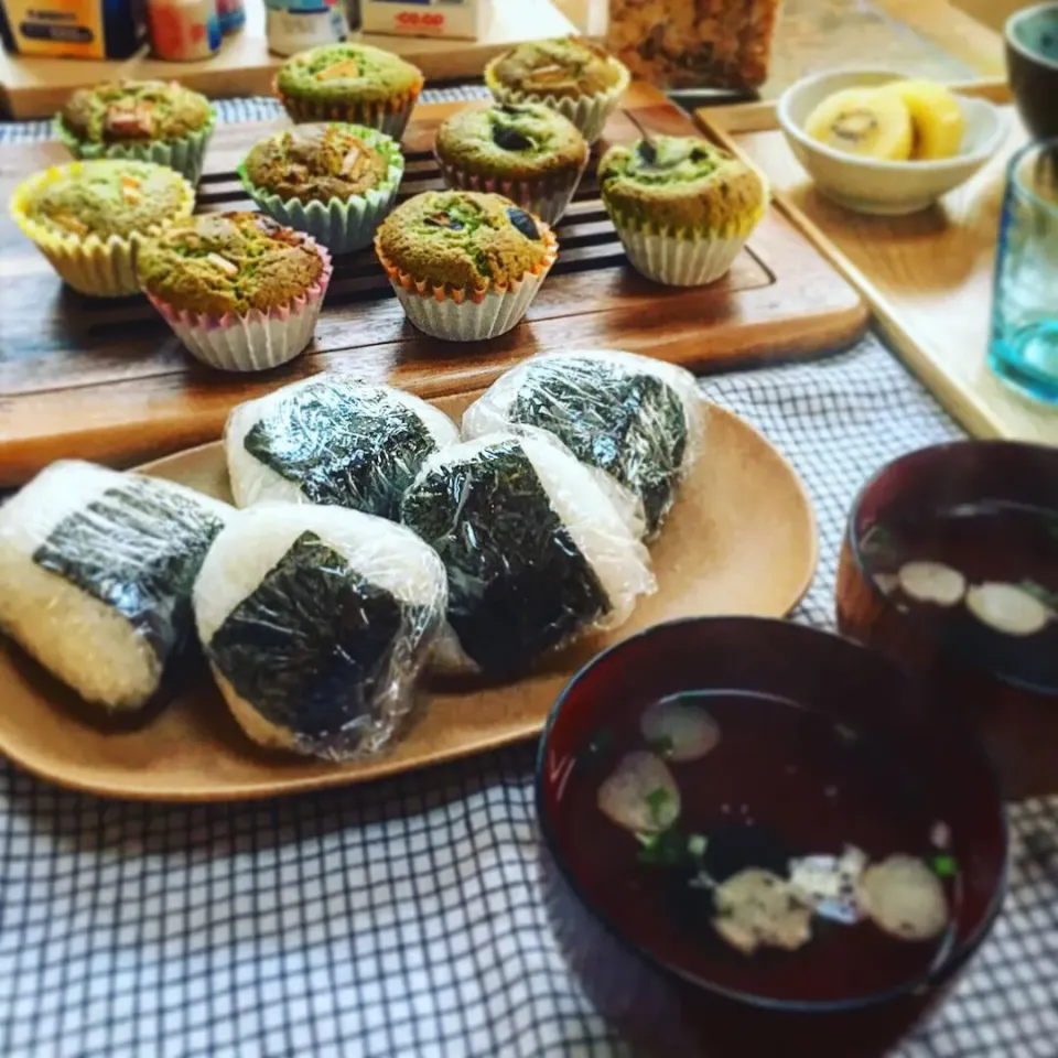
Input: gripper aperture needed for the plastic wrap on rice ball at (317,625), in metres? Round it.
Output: Around 0.08 m, I'd say.
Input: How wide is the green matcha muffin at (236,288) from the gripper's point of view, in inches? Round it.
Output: Somewhere near 3 in.
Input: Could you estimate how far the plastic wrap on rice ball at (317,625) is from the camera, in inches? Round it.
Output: I'd say 19 in.
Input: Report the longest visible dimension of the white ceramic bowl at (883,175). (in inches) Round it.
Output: 3 in.
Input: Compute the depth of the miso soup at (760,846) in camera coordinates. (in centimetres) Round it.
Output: Maybe 45 cm.
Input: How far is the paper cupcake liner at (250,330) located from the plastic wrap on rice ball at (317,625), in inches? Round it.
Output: My estimate is 7 in.
